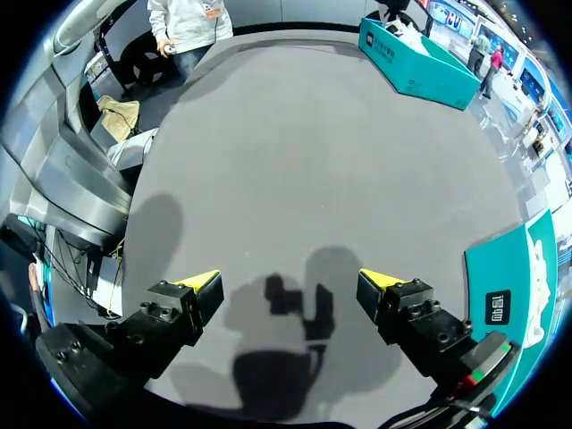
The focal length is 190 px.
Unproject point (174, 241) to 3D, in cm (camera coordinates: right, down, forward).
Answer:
(-17.9, 5.5, 25.1)

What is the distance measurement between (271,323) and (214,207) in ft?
0.601

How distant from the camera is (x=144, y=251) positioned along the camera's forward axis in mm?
244

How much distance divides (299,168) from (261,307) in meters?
0.207

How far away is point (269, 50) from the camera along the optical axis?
1.629 ft

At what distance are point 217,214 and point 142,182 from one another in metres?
0.207

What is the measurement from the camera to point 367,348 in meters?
0.181

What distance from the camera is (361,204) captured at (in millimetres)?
261

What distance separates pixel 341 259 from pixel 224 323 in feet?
0.583

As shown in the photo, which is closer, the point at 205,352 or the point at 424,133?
the point at 205,352

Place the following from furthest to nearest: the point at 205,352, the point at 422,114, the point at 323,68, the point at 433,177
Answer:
the point at 323,68 → the point at 422,114 → the point at 433,177 → the point at 205,352

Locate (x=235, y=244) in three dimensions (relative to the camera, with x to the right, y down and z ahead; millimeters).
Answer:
(-75, 52, 247)

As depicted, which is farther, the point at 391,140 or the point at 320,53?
the point at 320,53

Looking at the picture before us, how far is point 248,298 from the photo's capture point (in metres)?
0.218

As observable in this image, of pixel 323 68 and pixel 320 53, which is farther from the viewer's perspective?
pixel 320 53

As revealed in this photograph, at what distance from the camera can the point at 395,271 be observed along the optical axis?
22.0 cm

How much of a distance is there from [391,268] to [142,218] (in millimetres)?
416

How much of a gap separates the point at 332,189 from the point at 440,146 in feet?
0.940

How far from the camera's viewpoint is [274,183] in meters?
0.281

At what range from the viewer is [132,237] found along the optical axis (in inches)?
10.03

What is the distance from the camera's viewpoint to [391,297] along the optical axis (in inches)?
2.77

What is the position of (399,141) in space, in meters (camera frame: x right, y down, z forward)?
(0.209, -0.124, 0.306)

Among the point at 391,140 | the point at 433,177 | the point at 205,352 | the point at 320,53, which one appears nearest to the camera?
the point at 205,352
